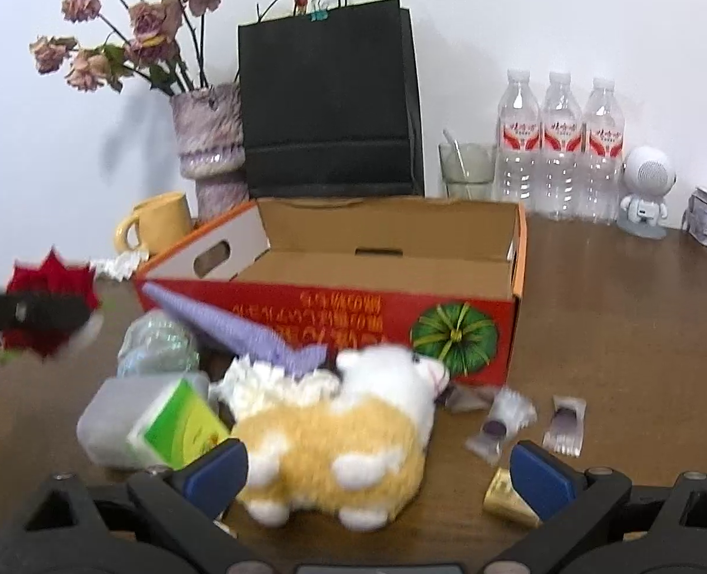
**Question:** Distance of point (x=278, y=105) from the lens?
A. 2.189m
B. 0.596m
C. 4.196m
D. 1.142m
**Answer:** B

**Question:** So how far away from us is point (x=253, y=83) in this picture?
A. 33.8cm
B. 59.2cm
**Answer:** B

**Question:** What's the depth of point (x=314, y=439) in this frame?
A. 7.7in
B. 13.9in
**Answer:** A

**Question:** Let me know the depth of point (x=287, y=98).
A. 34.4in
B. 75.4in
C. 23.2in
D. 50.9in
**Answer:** C

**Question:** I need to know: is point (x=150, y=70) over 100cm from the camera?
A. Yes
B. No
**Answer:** B

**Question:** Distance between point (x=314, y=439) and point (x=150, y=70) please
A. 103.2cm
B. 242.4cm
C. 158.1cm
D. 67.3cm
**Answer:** D

